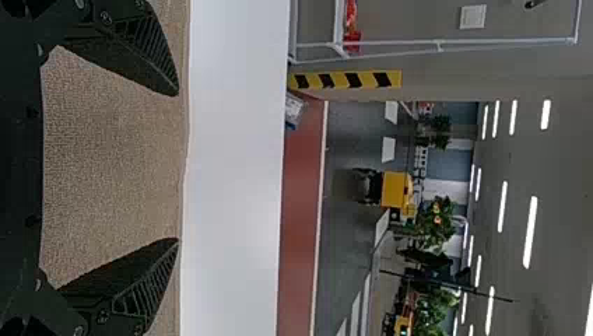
<question>How much distance separates the camera from the spot at column 522, row 188 (metres)? Return JSON.</question>
<answer>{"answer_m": 6.04}</answer>
<question>Along the optical axis, what's the offset from the spot at column 262, row 249 to the spot at column 425, row 314 (metres)? Return JSON.</question>
<answer>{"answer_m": 10.50}</answer>
<question>Tell me how far into the scene the spot at column 448, row 126 sits, measured from the camera. Give it in metres. Return JSON.</question>
<answer>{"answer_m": 13.17}</answer>
<question>Find the real distance, not the image one, between the spot at column 262, row 249 and the spot at column 522, row 188. Give it in metres. Return JSON.</question>
<answer>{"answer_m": 7.21}</answer>
<question>In the actual world, the spot at column 505, row 30 is how far from the spot at column 262, row 146 (metres)? Return JSON.</question>
<answer>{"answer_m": 1.81}</answer>
<question>Between the spot at column 262, row 146 and the spot at column 375, row 168, what's closest to the camera? Return JSON.</question>
<answer>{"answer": "spot at column 262, row 146"}</answer>
